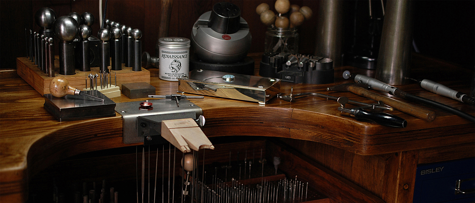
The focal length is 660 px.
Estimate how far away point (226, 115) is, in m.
1.204
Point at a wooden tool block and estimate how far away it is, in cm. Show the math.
Pixel: (73, 79)
Edge pixels: (16, 72), (149, 77)
Apparent size = √((149 - 16)² + (77 - 72)²) = 133 px
Real size ≈ 26.0 cm
Distance = focal length · real size / apparent size = 660 · 26.0 / 133 = 129.0 cm
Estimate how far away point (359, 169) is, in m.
1.322
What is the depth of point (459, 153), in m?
1.270
